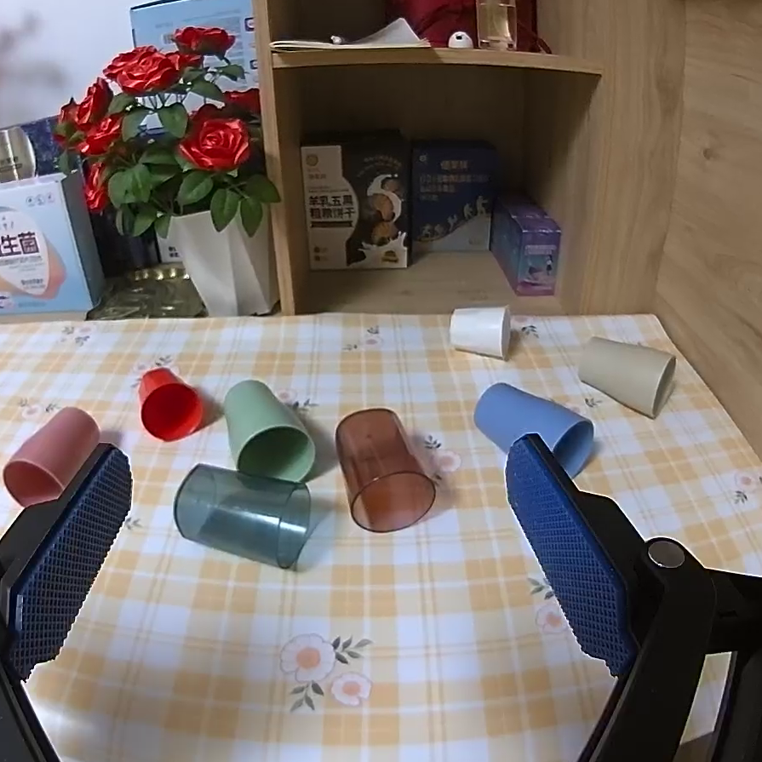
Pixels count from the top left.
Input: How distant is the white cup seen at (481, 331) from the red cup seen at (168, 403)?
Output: 36.7 cm
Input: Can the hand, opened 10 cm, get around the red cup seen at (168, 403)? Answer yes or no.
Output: yes
